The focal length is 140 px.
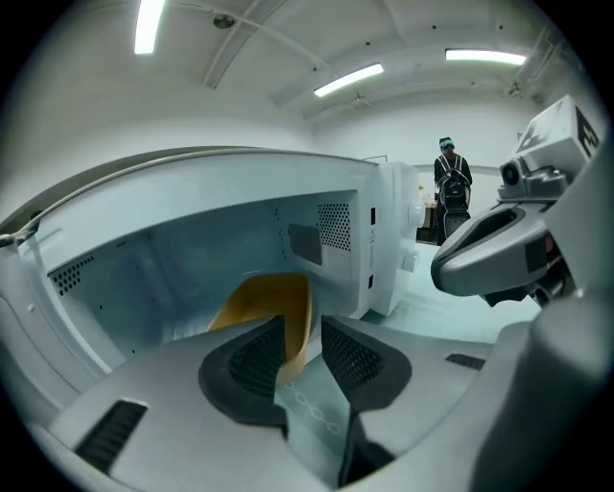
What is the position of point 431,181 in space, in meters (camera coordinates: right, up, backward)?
(2.537, 1.333, -2.269)

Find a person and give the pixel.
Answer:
[447, 153]

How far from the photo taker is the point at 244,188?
8.2 cm

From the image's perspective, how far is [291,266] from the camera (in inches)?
14.10

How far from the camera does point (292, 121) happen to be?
9.430 ft

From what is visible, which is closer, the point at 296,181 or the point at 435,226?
the point at 296,181

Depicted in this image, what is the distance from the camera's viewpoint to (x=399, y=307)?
0.247m

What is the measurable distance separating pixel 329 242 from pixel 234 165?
17.0 centimetres

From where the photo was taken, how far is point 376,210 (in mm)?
180

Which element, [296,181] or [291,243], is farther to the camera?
[291,243]

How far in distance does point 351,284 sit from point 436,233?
3069mm

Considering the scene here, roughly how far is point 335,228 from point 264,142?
3280 mm

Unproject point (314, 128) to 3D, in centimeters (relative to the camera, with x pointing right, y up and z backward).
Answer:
(21.6, 328.7, -337.9)

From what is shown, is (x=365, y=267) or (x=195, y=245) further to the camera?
(x=195, y=245)

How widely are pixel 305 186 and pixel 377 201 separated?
115 millimetres

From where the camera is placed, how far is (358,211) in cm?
16.1

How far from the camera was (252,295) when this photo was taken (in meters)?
0.247

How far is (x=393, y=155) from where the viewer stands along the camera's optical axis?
2.536 meters
